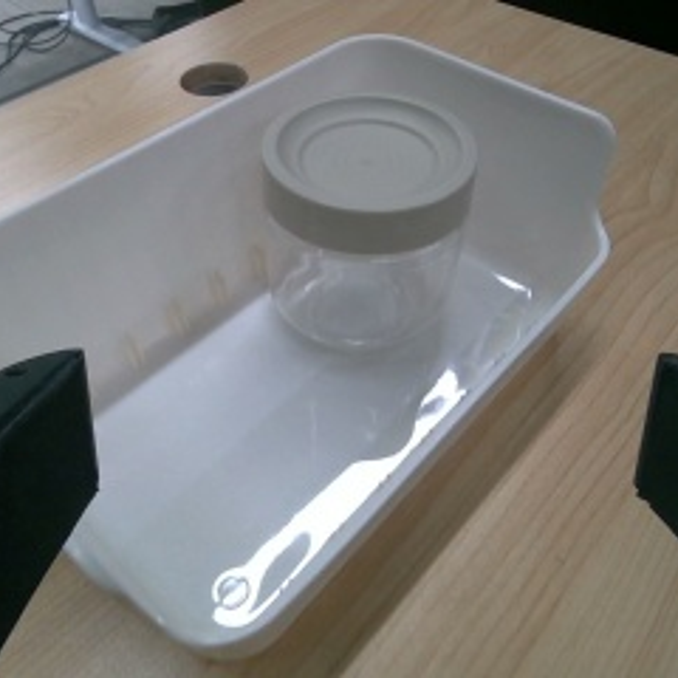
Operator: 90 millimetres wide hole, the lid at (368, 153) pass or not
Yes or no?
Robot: Yes
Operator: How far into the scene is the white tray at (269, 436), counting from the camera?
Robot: Roughly 248 millimetres
